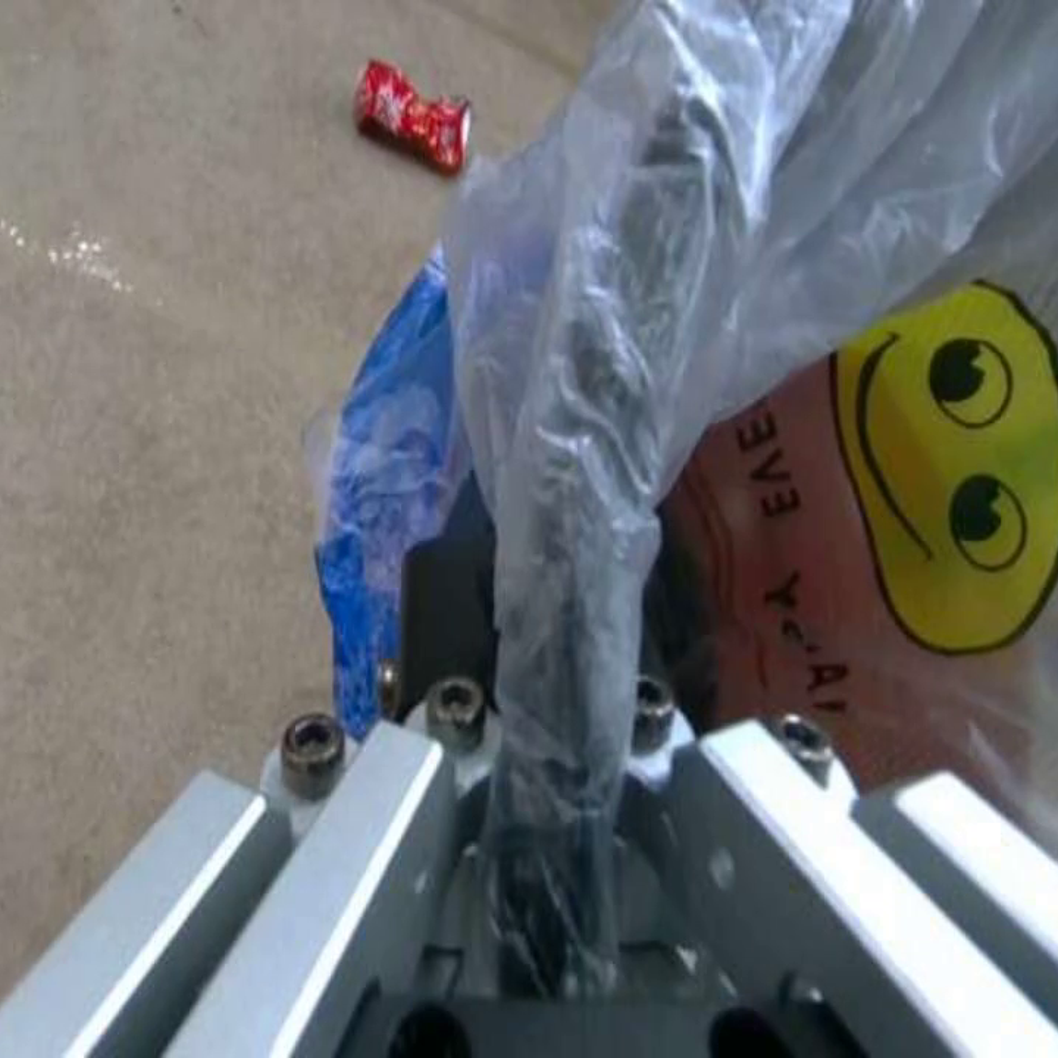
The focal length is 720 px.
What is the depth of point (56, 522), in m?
0.449
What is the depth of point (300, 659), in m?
0.462
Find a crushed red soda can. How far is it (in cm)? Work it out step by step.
Location: (390, 108)
Edges: (356, 90), (466, 142)
Apparent size = sqrt((466 - 356)^2 + (142 - 90)^2) = 122 px
Physical size ≈ 12.2 cm
Depth = focal length * physical size / apparent size = 720 * 12.2 / 122 = 72.0 cm
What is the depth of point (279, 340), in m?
0.589
